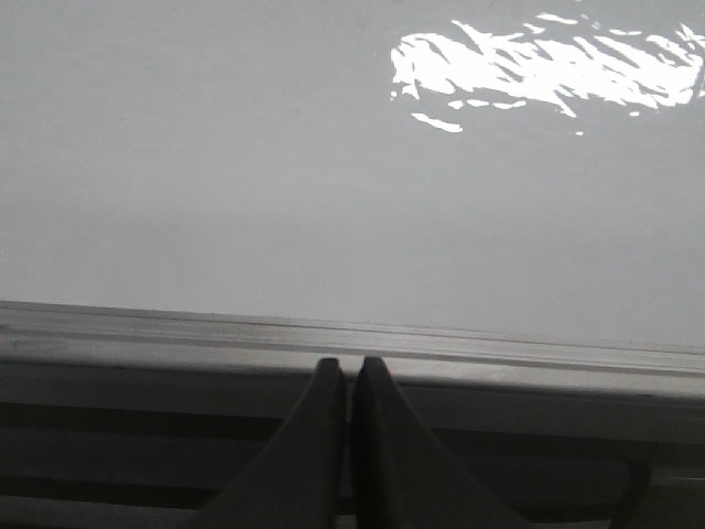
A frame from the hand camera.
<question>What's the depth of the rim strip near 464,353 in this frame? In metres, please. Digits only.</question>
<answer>0.185</answer>
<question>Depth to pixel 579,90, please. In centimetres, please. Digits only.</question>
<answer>21.0</answer>
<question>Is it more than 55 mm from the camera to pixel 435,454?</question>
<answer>yep</answer>
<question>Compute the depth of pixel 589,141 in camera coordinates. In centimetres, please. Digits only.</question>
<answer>20.7</answer>
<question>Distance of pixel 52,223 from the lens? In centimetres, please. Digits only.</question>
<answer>19.4</answer>
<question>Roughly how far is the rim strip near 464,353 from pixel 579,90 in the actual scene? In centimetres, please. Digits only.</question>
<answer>11.0</answer>
